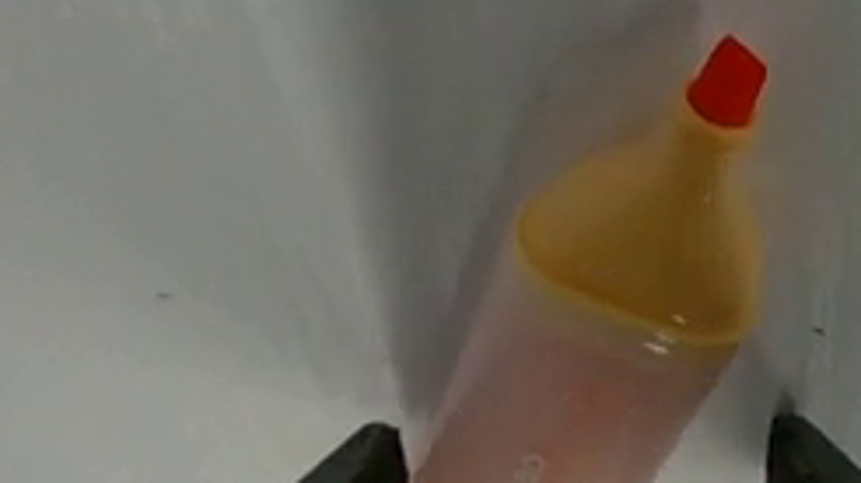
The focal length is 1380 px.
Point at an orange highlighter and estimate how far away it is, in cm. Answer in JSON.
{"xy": [621, 306], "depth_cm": 12.0}
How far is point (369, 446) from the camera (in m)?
0.132
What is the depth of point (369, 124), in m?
0.126
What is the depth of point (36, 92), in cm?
13.1
